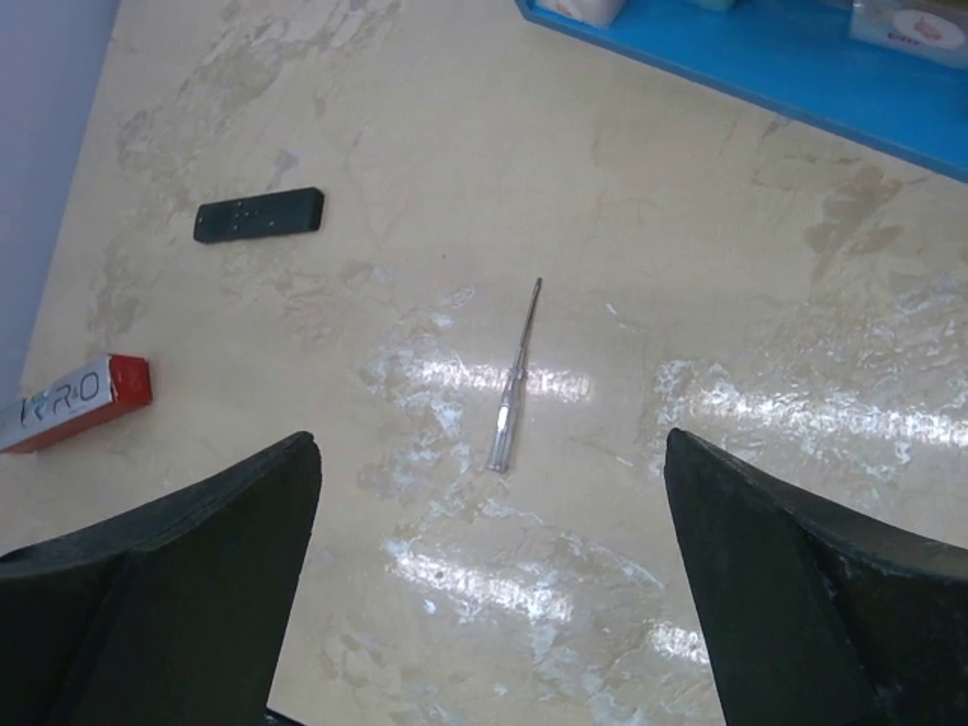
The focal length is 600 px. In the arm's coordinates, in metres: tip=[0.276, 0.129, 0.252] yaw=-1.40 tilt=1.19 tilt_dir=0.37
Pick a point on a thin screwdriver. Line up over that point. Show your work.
Thin screwdriver: pixel (499, 460)
Spot straight below the gripper: (668, 494)
Error right in the image ≈ -0.110 m
Error up in the image ≈ 0.025 m
Image right, in the arm's axes = (cos(yaw), sin(yaw)) = (cos(-1.40), sin(-1.40)) = (0.170, -0.985)
Image up, in the arm's axes = (-sin(yaw), cos(yaw)) = (0.985, 0.170)
Move = error right · image right + error up · image up = -0.110 · (0.170, -0.985) + 0.025 · (0.985, 0.170) = (0.006, 0.113) m
Goal = tip + move = (0.276, 0.129) + (0.006, 0.113) = (0.282, 0.242) m
Distance to move = √(0.006² + 0.113²) = 0.113 m
Lined up to begin with (within 0.02 m)? 0.113 ≥ 0.02, so no
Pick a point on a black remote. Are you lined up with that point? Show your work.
Black remote: pixel (283, 212)
Spot straight below the gripper: (668, 494)
Error right in the image ≈ -0.308 m
Error up in the image ≈ 0.249 m
Image right, in the arm's axes = (cos(yaw), sin(yaw)) = (cos(-1.40), sin(-1.40)) = (0.170, -0.985)
Image up, in the arm's axes = (-sin(yaw), cos(yaw)) = (0.985, 0.170)
Move = error right · image right + error up · image up = -0.308 · (0.170, -0.985) + 0.249 · (0.985, 0.170) = (0.193, 0.346) m
Goal = tip + move = (0.276, 0.129) + (0.193, 0.346) = (0.469, 0.475) m
Distance to move = √(0.193² + 0.346²) = 0.396 m
Lined up (within 0.02 m)? 0.396 ≥ 0.02, so no
